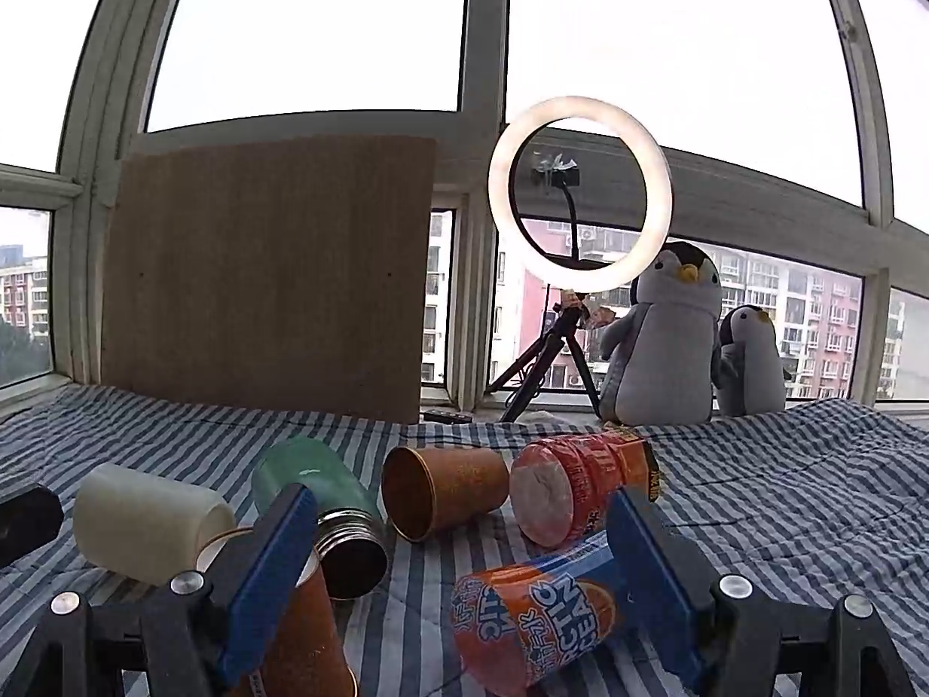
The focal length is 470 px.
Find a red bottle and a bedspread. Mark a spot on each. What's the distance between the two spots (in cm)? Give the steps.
Red bottle: pixel (577, 487), depth: about 30.4 cm
Bedspread: pixel (834, 521), depth: about 32.6 cm
Gap across the image: about 29.5 cm
Depth gap = 32.6 - 30.4 = 2.2 cm
Distance = sqrt(gap across the image^2 + depth gap^2) = sqrt(29.5^2 + 2.2^2) = 29.6 cm
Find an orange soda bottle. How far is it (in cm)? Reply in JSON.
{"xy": [540, 619], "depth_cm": 18.0}
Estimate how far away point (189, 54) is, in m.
0.614
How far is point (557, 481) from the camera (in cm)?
31.7
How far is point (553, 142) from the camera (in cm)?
61.8
